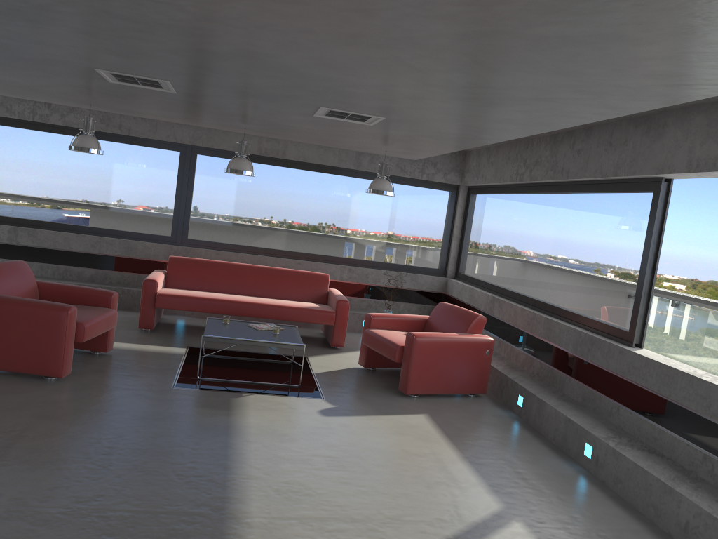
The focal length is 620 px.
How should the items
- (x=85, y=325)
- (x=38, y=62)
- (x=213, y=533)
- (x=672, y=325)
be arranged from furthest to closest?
(x=672, y=325) → (x=85, y=325) → (x=38, y=62) → (x=213, y=533)

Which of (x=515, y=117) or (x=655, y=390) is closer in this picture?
(x=515, y=117)

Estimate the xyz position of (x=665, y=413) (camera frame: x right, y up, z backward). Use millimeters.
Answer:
(2362, -1106, -4798)

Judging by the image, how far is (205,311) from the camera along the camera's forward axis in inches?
303

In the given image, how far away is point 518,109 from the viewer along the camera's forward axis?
418 centimetres

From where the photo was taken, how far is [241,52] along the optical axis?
3625 mm

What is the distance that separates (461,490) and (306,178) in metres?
6.20

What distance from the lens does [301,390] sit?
6156 millimetres

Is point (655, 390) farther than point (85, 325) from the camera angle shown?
No

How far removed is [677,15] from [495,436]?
4.15m

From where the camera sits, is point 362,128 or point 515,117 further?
point 362,128

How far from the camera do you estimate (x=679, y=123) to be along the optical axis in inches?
198

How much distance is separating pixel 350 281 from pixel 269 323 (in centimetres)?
289

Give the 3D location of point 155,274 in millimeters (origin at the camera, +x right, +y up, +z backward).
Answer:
(-2627, -59, -8019)

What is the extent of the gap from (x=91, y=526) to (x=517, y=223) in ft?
20.8

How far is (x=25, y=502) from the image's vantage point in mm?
3399

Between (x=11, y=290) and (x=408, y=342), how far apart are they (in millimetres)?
3833

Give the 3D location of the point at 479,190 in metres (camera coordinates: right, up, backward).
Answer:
(1.84, 1.20, -9.44)

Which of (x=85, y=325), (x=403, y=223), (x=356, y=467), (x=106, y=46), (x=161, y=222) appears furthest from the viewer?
(x=403, y=223)

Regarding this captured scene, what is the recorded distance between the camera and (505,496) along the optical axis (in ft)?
14.2

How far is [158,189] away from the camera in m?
9.20

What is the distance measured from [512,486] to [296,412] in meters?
1.95

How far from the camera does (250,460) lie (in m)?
4.35
